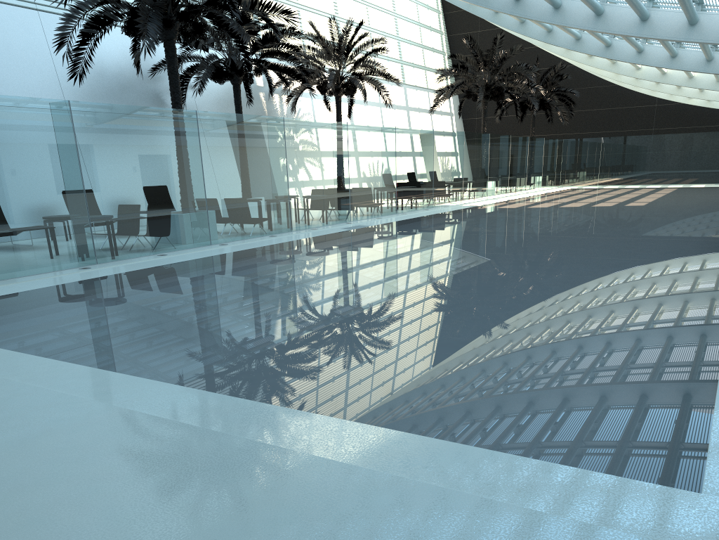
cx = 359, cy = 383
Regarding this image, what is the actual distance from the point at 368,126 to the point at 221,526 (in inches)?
672

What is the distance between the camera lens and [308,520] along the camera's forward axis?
2.72 meters

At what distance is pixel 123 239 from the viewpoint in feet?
36.8

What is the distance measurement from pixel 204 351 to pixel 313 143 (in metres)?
11.7

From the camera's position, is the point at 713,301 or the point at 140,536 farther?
the point at 713,301

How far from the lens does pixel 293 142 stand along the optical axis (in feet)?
49.1

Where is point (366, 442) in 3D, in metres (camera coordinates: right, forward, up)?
(0.04, 3.54, -0.34)

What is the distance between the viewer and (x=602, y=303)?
683cm

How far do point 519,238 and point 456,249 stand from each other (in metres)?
2.13

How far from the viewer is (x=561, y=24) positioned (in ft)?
45.2

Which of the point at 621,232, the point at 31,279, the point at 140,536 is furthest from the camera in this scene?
the point at 621,232

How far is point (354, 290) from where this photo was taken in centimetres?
805

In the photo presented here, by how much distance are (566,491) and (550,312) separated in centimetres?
391

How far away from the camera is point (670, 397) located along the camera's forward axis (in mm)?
4090

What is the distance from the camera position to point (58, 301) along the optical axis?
314 inches

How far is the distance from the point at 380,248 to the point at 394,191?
8339mm

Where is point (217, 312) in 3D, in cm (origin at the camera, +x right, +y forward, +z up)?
(-163, 702, 82)

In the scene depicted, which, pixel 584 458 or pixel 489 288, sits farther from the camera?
pixel 489 288

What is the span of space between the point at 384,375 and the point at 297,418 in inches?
40.2

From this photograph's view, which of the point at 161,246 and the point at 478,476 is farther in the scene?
the point at 161,246

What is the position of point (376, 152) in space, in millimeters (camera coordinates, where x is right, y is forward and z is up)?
(493, 18298, 6900)

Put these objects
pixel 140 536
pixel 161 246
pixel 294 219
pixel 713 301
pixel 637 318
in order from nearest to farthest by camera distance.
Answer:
1. pixel 140 536
2. pixel 637 318
3. pixel 713 301
4. pixel 161 246
5. pixel 294 219

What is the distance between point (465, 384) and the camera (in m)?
4.47
